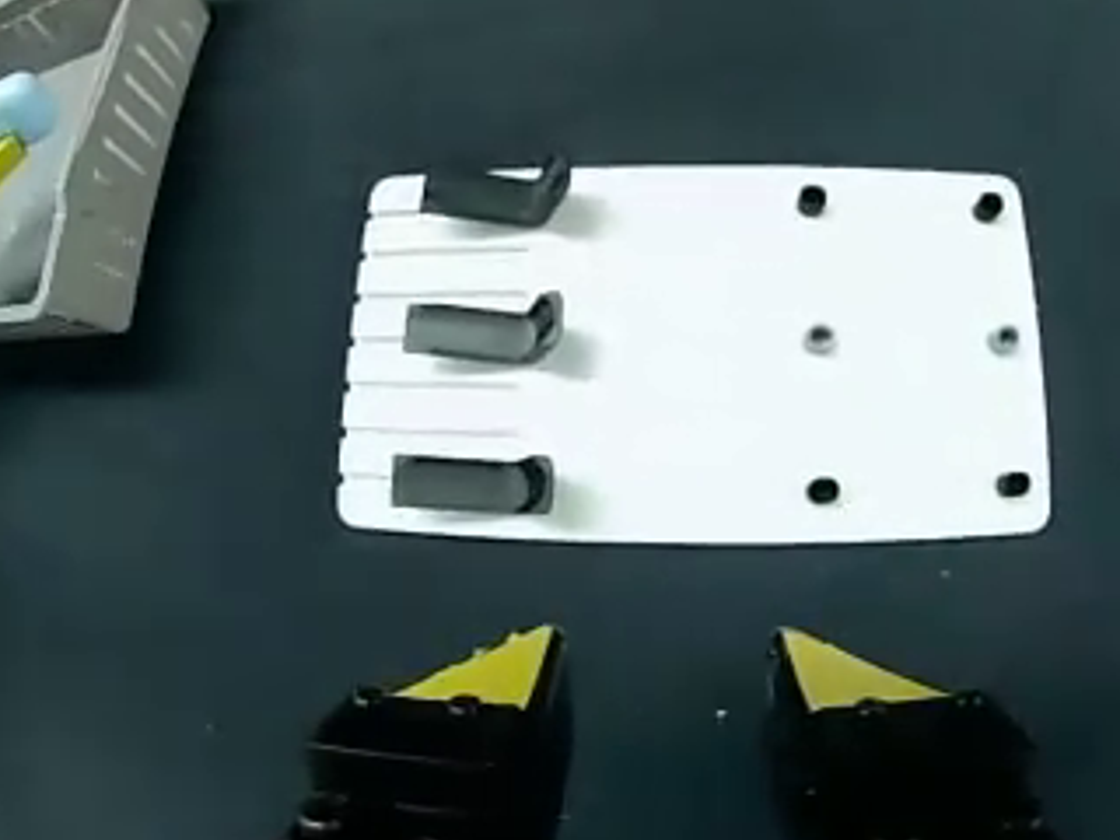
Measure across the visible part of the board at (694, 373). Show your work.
Physical size ≈ 16.0 cm
Edge pixels: (694, 166), (694, 544)
Size in pixels = 544 - 166 = 378 px
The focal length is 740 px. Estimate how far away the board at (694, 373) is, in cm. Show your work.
Distance = focal length · physical size / size in pixels = 740 · 16.0 / 378 = 31.3 cm
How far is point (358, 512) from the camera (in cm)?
28.9
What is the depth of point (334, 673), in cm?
28.0
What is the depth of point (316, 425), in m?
0.31
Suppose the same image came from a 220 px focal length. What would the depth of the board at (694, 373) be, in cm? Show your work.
Distance = focal length · physical size / size in pixels = 220 · 16.0 / 378 = 9.3 cm
